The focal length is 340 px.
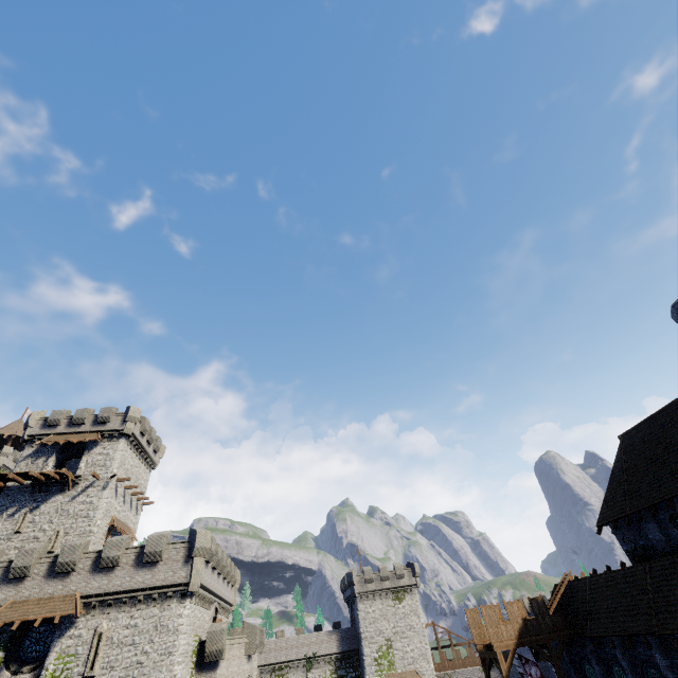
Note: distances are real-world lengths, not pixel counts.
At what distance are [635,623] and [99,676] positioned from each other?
3398 centimetres

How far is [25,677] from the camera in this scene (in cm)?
2191

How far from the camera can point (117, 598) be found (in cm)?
2447

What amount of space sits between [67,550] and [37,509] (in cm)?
1111

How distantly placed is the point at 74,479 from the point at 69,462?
28.6ft

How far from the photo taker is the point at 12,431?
221 ft

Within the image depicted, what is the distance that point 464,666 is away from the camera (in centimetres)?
4916

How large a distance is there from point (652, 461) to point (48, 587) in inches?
1722

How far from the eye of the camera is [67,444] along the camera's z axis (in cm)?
3731

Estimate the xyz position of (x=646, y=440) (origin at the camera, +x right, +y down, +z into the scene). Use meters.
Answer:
(22.53, 7.40, 24.81)

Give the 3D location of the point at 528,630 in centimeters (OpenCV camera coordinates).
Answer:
(1350, 2084, 2420)

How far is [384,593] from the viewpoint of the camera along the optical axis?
52.6 meters

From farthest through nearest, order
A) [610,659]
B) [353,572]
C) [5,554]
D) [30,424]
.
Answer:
[353,572]
[30,424]
[5,554]
[610,659]

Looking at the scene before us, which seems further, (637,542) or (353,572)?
(353,572)

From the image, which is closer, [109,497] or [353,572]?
[109,497]

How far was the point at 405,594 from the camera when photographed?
5262 centimetres

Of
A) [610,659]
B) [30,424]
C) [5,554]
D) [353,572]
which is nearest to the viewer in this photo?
[610,659]

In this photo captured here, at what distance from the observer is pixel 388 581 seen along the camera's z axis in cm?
5338

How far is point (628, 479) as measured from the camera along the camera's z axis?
24.9 metres

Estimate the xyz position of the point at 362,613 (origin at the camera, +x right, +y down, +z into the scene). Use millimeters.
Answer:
(3568, 41155, 50750)

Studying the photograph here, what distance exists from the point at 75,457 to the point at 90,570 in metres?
16.4

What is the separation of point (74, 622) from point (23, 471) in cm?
1656

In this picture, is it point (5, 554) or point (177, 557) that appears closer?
point (177, 557)
